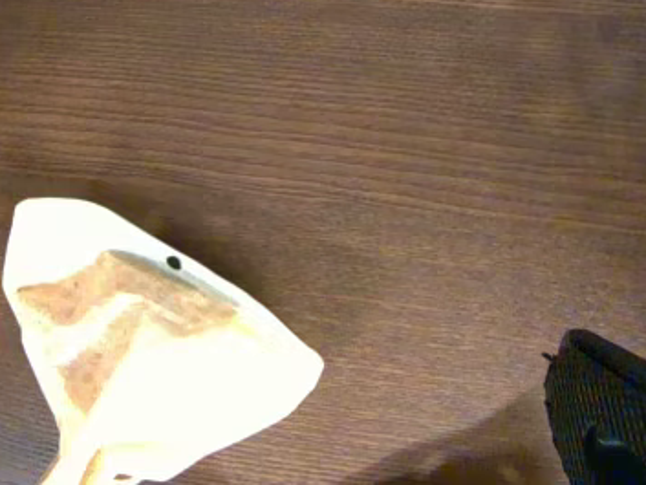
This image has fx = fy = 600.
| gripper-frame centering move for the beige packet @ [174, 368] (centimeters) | left: 3 / down: 11 |
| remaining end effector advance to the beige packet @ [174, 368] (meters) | 0.10 |
